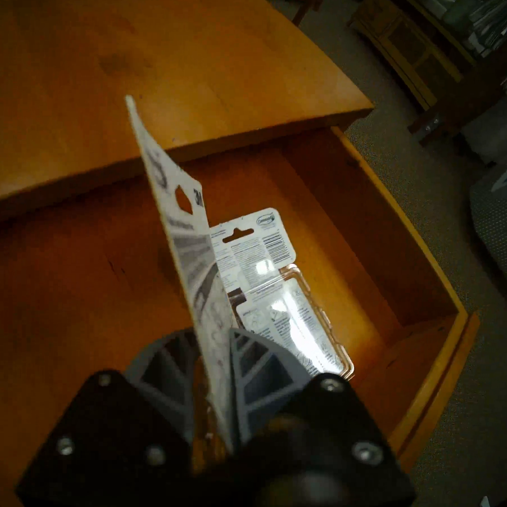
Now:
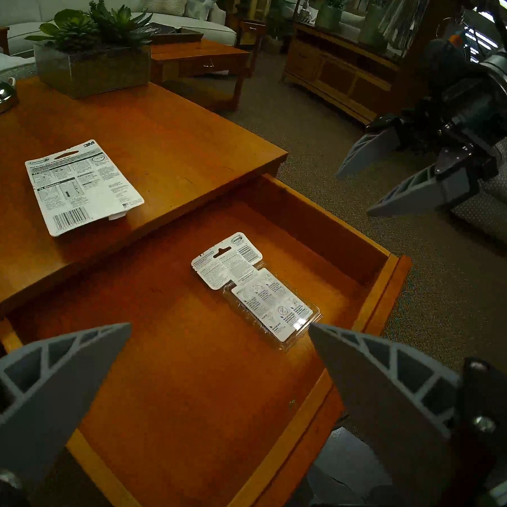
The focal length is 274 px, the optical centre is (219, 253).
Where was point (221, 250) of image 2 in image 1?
[237, 232]
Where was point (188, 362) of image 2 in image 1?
hidden
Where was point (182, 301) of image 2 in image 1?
[156, 298]
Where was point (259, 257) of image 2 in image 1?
[291, 258]
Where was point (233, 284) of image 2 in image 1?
[242, 297]
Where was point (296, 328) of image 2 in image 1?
hidden
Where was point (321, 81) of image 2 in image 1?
[390, 41]
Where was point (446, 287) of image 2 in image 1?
hidden
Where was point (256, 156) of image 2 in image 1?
[332, 96]
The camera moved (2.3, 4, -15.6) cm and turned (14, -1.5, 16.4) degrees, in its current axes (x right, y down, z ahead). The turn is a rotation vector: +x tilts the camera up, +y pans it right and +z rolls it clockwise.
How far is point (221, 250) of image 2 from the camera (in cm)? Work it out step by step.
Same point in image 1: (237, 232)
Lens distortion: small
Without the rotation = (237, 232) rotated by (-14, 1.5, -16.4) degrees = (247, 293)
Shift in y = 293 - 250 = 43 px
Pixels from centre = 293 - 253 = 40 px
Depth = (focal length · move down - pixels from centre · move ahead) / shift = (274 · 4 - 40 · (-15.6)) / 43 = (1096 - (-624)) / 43 = 1720 / 43 = 40.0 cm
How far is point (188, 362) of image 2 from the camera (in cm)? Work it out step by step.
Same point in image 1: hidden, so can't triangulate
Estimated depth ≈ 31.6 cm
